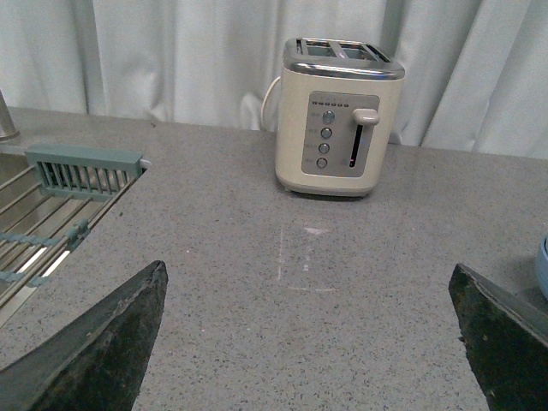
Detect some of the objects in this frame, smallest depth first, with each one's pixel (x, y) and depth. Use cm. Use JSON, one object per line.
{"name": "light blue bowl", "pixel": [541, 265], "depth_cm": 34.7}
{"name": "cream toaster", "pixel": [339, 100], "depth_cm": 40.5}
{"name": "white curtain", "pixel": [477, 70], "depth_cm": 58.6}
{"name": "dish rack", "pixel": [48, 208], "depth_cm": 58.8}

